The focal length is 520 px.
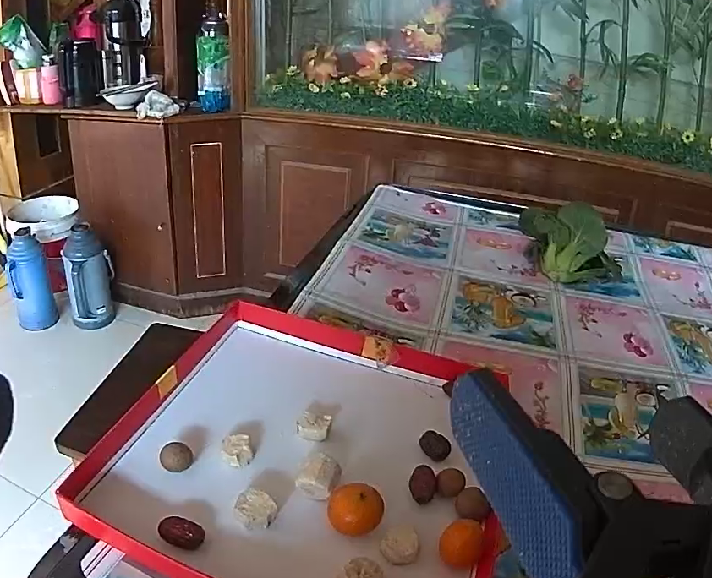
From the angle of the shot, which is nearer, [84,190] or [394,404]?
[394,404]

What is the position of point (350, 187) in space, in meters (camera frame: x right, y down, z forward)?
(-0.013, -0.311, 1.586)

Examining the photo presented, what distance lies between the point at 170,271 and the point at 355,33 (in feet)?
3.284

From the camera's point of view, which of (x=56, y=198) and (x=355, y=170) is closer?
(x=355, y=170)

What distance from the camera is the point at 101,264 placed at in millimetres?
1602

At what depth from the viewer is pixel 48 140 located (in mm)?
1865

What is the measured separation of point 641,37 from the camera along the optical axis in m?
1.288

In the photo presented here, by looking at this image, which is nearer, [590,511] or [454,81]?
[590,511]

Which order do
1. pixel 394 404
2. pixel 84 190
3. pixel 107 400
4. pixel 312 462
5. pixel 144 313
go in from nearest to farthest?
pixel 312 462, pixel 394 404, pixel 107 400, pixel 84 190, pixel 144 313

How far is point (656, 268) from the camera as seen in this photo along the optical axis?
28.01 inches

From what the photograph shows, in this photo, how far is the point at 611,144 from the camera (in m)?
1.417

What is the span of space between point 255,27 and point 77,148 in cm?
74.8

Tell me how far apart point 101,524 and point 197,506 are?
0.227 feet

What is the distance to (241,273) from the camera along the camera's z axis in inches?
72.23

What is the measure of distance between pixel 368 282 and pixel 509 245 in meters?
0.263

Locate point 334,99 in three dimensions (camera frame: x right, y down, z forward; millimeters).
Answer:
(-52, -576, 1520)

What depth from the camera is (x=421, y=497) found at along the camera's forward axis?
1.101ft

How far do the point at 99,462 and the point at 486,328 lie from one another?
407mm

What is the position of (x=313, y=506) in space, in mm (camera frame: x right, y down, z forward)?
(-22, 146, 328)

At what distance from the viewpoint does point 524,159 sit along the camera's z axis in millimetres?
1429

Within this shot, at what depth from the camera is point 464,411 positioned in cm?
11.1

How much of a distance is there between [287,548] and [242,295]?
161.6 cm

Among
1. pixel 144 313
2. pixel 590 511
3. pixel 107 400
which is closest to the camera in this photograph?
pixel 590 511
